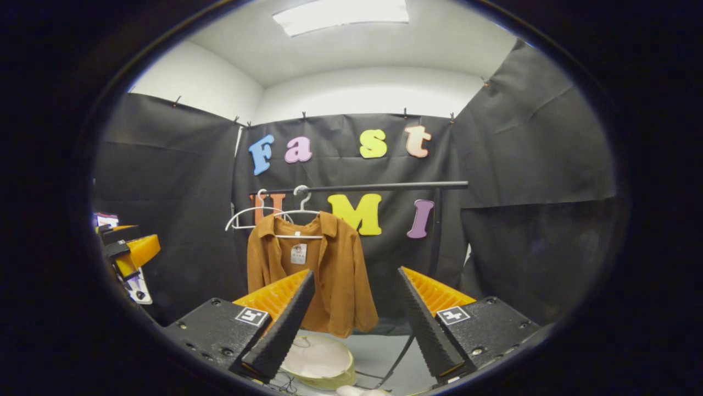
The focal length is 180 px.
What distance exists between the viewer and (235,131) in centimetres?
119.5

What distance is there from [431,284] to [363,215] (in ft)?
3.328

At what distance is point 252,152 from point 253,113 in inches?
42.24

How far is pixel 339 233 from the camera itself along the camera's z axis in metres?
0.597

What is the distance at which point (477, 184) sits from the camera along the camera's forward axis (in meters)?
0.845

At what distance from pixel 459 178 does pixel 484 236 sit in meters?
0.481

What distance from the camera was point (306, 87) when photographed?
1693 millimetres

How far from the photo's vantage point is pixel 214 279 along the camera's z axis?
0.838 metres

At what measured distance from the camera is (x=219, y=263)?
925mm

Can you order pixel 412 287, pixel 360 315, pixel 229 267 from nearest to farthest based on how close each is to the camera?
pixel 412 287, pixel 360 315, pixel 229 267

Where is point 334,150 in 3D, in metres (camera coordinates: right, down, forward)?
(-0.132, -0.424, 1.218)

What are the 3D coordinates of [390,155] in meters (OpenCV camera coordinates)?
(0.265, -0.369, 1.178)

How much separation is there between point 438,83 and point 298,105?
165.4 centimetres

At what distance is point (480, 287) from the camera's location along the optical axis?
0.744 metres

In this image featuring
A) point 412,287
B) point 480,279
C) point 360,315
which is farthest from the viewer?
point 480,279

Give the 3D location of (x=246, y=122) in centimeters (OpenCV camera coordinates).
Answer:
(-105.9, -89.6, 135.2)

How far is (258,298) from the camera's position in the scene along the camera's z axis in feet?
0.297

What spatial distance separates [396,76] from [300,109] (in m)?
1.217

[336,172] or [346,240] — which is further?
[336,172]

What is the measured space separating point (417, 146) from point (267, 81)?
233.4 centimetres

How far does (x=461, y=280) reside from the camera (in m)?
0.925

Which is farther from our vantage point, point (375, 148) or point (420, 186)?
point (375, 148)

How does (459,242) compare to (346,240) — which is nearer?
(346,240)
